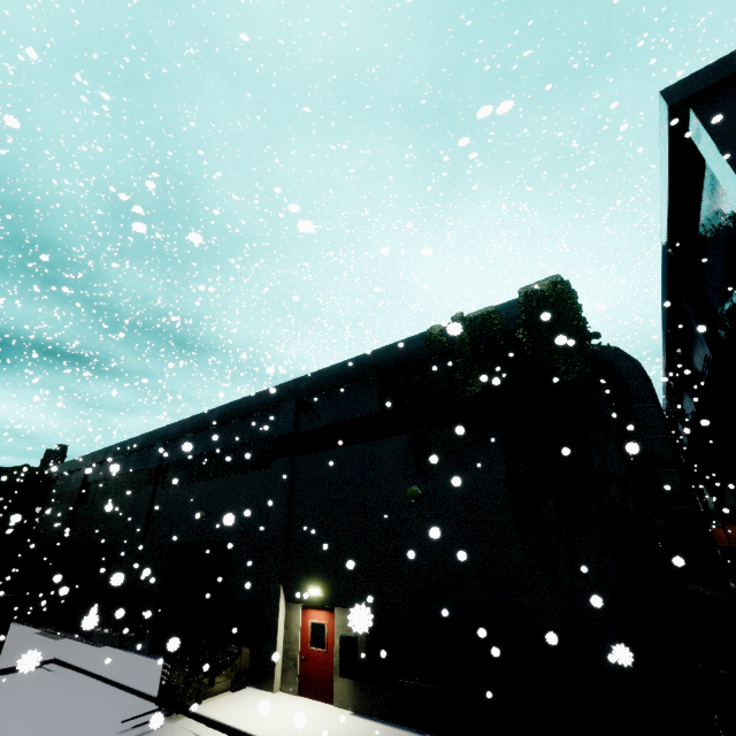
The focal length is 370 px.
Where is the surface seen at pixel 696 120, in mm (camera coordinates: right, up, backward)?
(9068, 6845, -10164)

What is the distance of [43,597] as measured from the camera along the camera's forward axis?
2419cm

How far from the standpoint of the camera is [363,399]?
13852mm

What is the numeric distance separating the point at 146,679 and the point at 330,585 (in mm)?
7969

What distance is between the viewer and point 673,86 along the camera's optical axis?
33.9ft

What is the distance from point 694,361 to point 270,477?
25243 mm

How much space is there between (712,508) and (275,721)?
4240cm

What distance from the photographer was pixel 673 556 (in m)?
8.36

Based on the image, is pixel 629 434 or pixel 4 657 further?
pixel 4 657

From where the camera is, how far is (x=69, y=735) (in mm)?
9867

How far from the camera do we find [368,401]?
44.9 feet

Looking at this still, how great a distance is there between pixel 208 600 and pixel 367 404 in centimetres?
1099

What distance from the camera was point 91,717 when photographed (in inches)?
431

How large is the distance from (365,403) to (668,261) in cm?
1458

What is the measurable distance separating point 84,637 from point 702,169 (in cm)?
3496

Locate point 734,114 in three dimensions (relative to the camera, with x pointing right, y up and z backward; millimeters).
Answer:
(9455, 6546, -9500)

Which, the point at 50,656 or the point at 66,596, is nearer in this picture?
the point at 50,656

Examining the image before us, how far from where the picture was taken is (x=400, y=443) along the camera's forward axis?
1225 cm

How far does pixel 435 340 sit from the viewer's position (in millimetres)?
12531

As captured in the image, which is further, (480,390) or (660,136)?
(660,136)

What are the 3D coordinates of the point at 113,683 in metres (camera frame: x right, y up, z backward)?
(-9.05, -11.21, -13.07)

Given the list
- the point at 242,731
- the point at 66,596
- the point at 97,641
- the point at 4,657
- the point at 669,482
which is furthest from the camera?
the point at 66,596

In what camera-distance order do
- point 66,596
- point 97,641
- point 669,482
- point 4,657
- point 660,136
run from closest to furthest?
point 669,482
point 660,136
point 4,657
point 97,641
point 66,596
